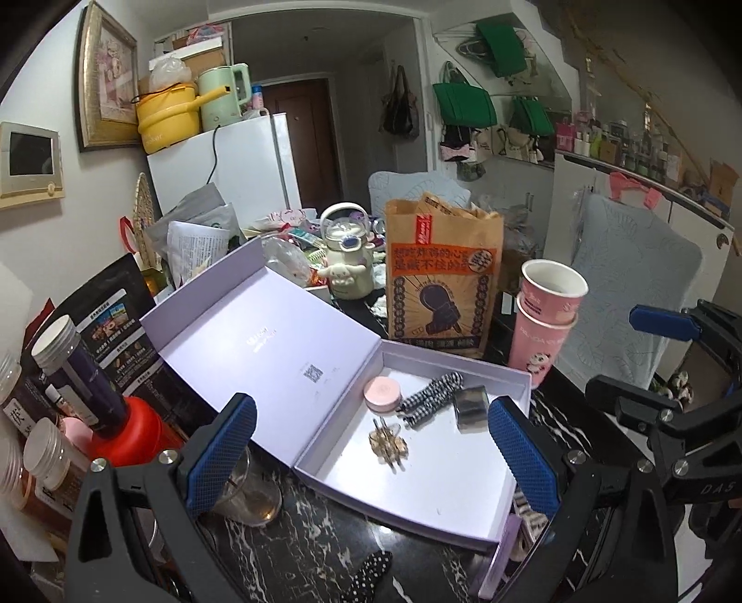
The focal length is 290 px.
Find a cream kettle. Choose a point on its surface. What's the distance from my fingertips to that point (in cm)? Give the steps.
Where the fingertips would meet: pixel (369, 388), depth ≈ 13.1 cm
Cream kettle: pixel (348, 262), depth ≈ 53.9 cm
Forward = object depth - fingertip depth = 53.9 - 13.1 = 40.8 cm
Right of the fingertips ≈ -4.0 cm
Down from the fingertips ≈ -13.3 cm
Straight-line distance = sqrt(forward^2 + right^2 + down^2) = sqrt(40.8^2 + (-4.0)^2 + (-13.3)^2) = 43.1 cm
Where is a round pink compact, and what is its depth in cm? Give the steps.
Position in the image: (382, 392)
Opposite edges: (364, 394), (400, 394)
Span in the image = 400 - 364 = 36 px
Physical span ≈ 5.0 cm
Depth = focal length * physical span / span in the image = 290 * 5.0 / 36 = 40.3 cm
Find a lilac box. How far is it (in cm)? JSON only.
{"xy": [240, 327], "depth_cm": 35.4}
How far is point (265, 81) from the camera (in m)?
2.50
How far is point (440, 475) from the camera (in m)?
0.29
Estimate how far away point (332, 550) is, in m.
0.23
